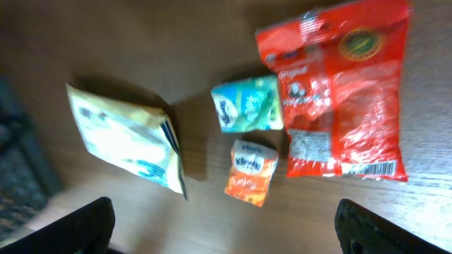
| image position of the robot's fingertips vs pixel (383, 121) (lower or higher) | lower |
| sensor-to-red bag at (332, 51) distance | 186 mm |
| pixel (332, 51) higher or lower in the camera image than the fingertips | higher |
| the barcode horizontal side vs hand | right |
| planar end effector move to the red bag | right: 88 mm, up: 49 mm |
